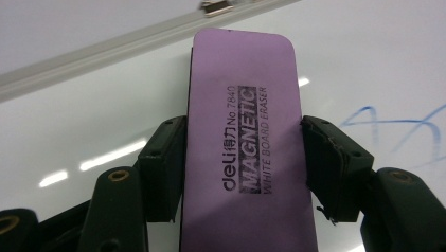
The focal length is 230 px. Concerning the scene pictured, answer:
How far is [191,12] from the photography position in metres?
0.15

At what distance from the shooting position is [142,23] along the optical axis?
0.16 metres

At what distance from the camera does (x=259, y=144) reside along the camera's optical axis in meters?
0.09

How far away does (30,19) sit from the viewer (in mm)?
158

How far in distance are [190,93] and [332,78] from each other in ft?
0.32

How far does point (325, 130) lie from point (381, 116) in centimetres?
8.0

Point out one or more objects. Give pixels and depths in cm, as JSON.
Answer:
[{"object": "purple eraser", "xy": [244, 142], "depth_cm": 8.6}]

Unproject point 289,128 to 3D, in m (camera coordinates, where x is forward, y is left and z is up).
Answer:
(0.091, -0.026, -0.001)

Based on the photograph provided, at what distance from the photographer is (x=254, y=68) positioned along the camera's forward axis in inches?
3.88

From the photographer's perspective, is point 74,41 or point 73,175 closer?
point 73,175

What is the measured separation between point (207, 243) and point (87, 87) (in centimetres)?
11.3

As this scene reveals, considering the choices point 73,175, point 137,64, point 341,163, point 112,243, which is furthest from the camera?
point 137,64

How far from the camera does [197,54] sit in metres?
0.10

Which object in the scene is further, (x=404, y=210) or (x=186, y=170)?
(x=186, y=170)

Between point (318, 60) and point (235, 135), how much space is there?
0.308ft

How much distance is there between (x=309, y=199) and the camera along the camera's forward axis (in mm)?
82

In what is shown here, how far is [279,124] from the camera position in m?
0.09

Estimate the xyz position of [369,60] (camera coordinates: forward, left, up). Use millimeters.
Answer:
(148, -95, 42)
